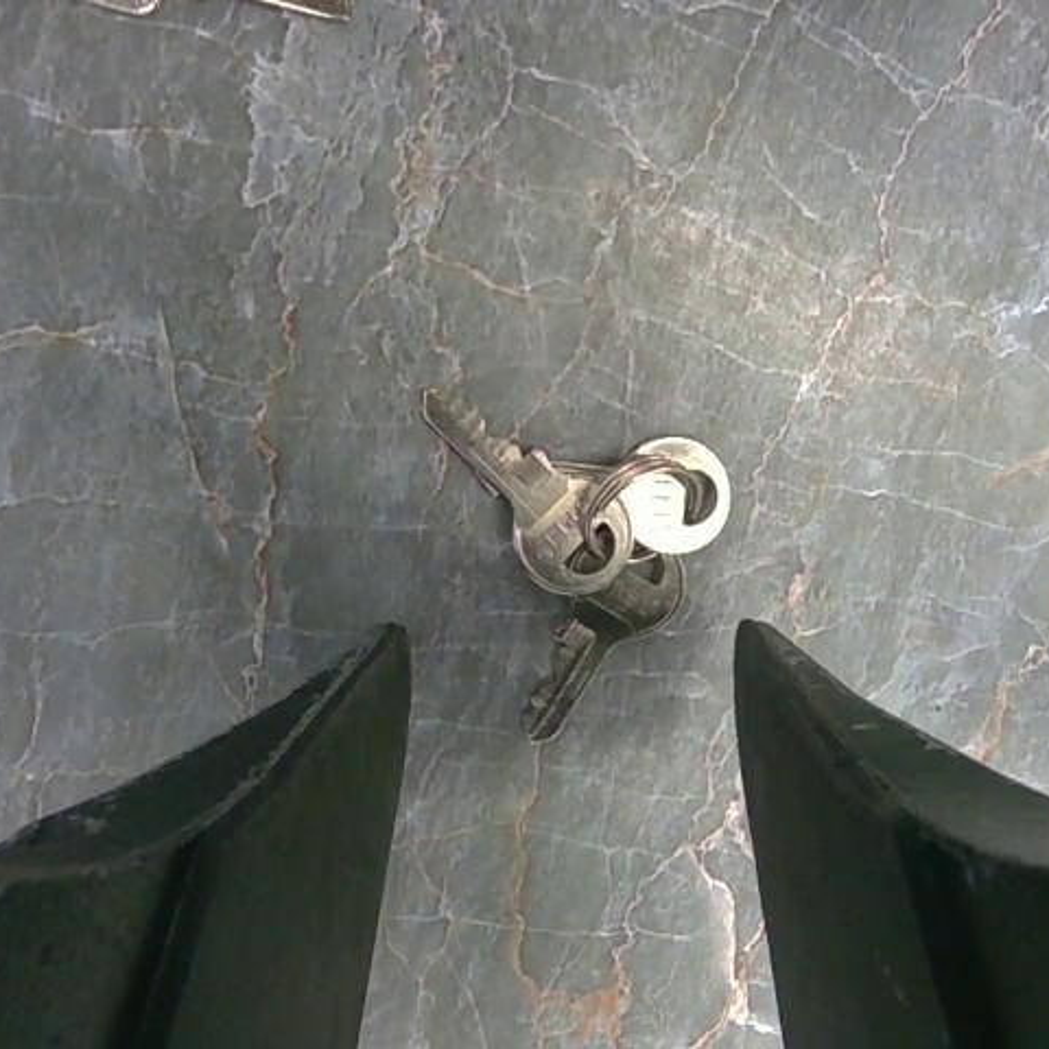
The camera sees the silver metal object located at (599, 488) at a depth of 152 mm.
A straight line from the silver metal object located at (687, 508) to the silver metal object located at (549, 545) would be 23 mm long.
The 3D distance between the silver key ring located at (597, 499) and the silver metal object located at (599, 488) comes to 2 mm.
